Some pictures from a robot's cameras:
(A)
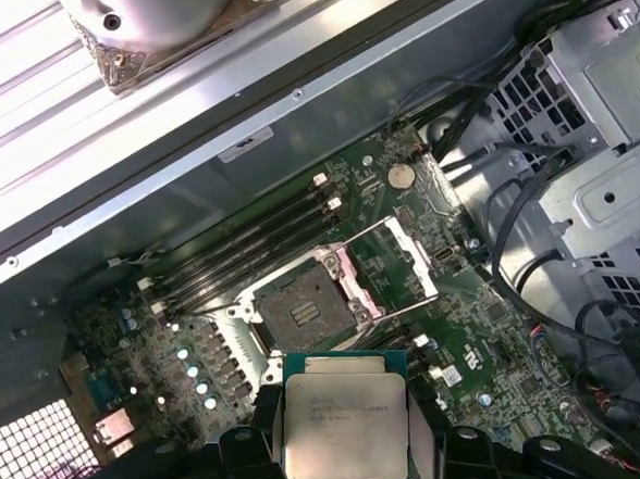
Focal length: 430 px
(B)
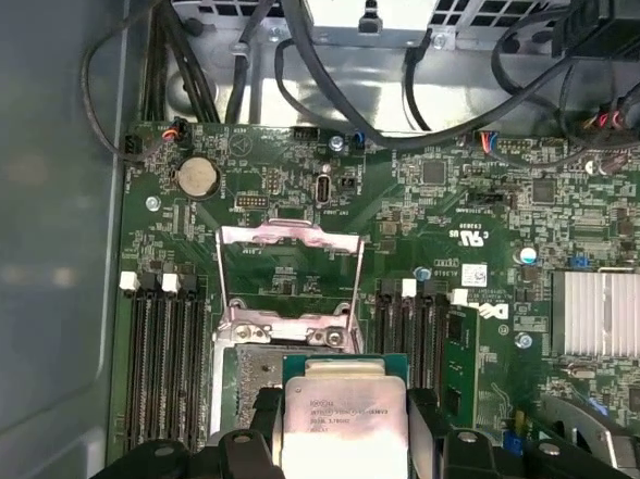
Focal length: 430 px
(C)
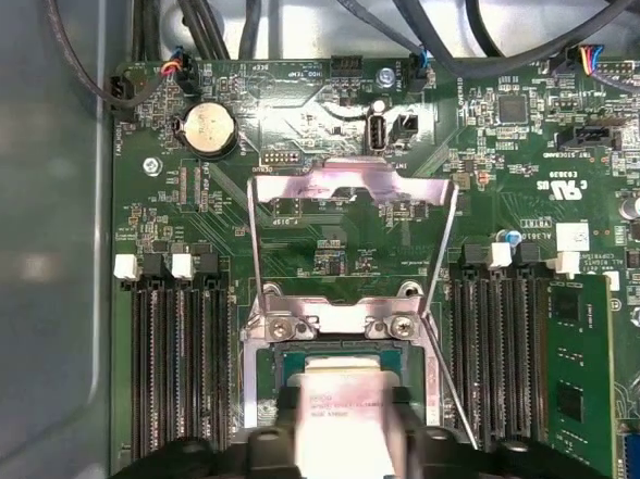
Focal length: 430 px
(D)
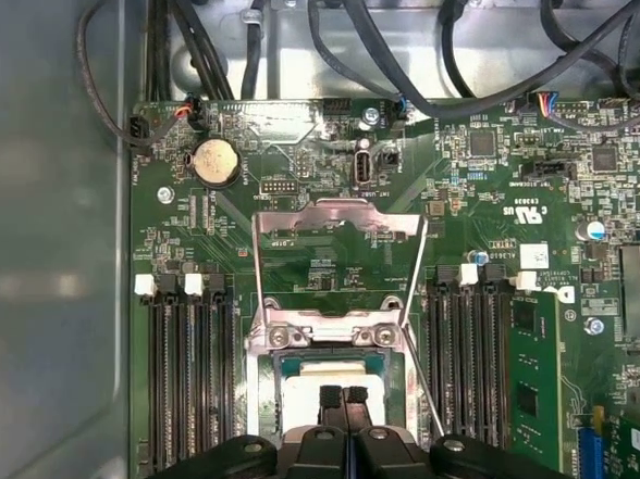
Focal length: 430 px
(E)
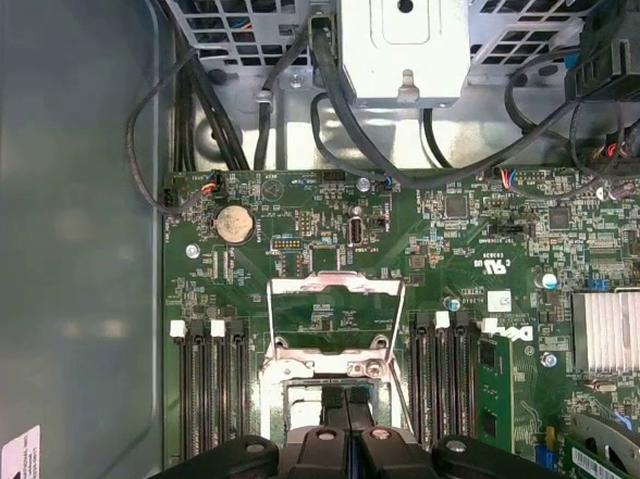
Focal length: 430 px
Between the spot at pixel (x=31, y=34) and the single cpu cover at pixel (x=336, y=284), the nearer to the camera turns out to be the spot at pixel (x=31, y=34).
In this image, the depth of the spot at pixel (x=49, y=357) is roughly 14 cm.
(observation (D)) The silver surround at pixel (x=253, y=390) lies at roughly 19 cm from the camera.
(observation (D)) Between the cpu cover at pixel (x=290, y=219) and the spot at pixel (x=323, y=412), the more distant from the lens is the cpu cover at pixel (x=290, y=219).
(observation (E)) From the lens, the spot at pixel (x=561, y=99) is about 26 cm away.
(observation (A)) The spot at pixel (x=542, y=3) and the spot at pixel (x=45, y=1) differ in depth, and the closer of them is the spot at pixel (x=542, y=3).
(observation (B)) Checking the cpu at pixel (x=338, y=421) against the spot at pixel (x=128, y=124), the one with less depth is the cpu at pixel (x=338, y=421).
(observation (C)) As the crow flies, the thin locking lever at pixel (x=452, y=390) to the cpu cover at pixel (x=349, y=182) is 10 cm.
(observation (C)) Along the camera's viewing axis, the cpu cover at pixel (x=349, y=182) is 13 cm out.
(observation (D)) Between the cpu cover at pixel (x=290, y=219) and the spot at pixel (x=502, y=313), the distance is 10 cm.
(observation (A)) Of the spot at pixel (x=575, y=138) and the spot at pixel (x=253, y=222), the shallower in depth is the spot at pixel (x=575, y=138).
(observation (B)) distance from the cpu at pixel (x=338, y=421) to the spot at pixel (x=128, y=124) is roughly 18 cm
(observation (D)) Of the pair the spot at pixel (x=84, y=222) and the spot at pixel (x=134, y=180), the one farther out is the spot at pixel (x=134, y=180).
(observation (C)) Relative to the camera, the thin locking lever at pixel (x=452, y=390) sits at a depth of 17 cm.
